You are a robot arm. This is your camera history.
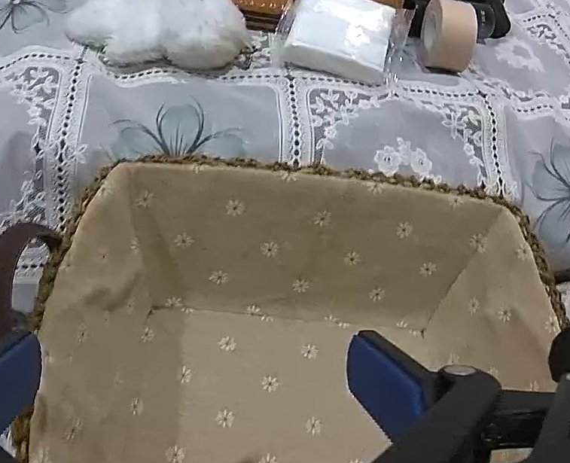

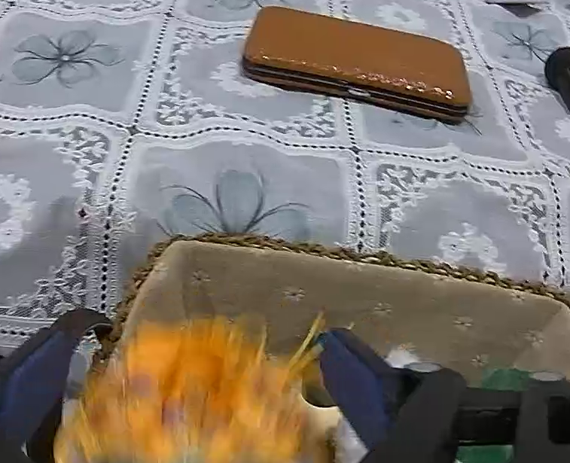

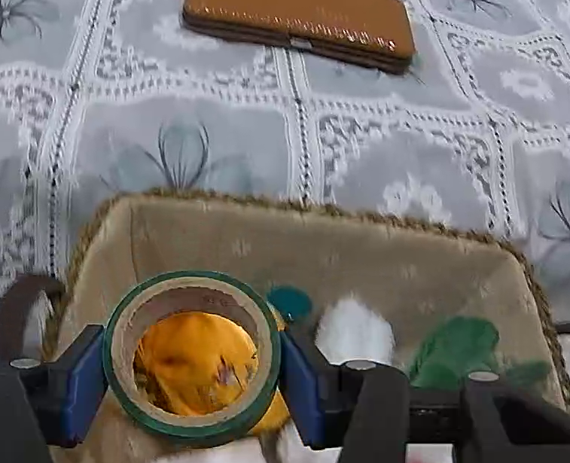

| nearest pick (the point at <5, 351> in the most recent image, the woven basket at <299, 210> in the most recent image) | point at <5, 351> in the most recent image |
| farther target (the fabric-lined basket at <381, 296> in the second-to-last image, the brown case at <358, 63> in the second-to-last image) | brown case |
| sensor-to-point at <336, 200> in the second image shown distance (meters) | 0.281 |
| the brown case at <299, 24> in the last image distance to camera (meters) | 0.332 |
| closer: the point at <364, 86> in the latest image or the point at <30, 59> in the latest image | point at <30, 59> in the latest image |
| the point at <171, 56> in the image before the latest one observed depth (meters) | 0.346 |
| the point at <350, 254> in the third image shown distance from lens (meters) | 0.284 |
